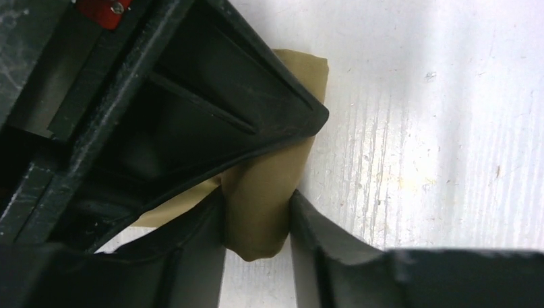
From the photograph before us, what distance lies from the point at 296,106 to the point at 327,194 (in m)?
0.06

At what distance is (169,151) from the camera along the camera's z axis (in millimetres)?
87

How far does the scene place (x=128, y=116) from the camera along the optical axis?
0.244 feet

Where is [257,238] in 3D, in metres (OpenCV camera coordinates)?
(-0.006, 0.037, 0.124)

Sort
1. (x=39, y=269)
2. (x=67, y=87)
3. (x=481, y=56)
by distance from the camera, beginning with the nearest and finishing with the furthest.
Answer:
(x=39, y=269) < (x=67, y=87) < (x=481, y=56)

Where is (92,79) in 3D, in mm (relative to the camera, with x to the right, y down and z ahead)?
(-39, -16, 63)

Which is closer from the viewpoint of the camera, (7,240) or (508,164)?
(7,240)

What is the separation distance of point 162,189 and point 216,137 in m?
0.02

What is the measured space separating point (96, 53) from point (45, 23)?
0.01 meters

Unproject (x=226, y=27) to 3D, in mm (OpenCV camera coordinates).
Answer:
(-12, -32, 75)

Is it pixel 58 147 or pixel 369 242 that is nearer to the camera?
pixel 58 147

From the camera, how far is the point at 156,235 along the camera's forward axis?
83 mm

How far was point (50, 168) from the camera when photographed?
6.3 centimetres

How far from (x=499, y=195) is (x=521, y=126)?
1.35 inches

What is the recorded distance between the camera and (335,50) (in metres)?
0.14

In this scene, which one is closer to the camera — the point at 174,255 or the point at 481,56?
the point at 174,255

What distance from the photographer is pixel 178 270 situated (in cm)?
6.7

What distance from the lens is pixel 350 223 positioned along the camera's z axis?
0.15 metres

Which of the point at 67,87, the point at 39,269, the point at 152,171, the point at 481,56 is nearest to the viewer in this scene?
the point at 39,269

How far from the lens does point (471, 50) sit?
135 mm

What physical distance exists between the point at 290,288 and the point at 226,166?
9.4 cm

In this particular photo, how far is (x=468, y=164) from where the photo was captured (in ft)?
0.47

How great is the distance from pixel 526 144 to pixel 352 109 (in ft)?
0.27
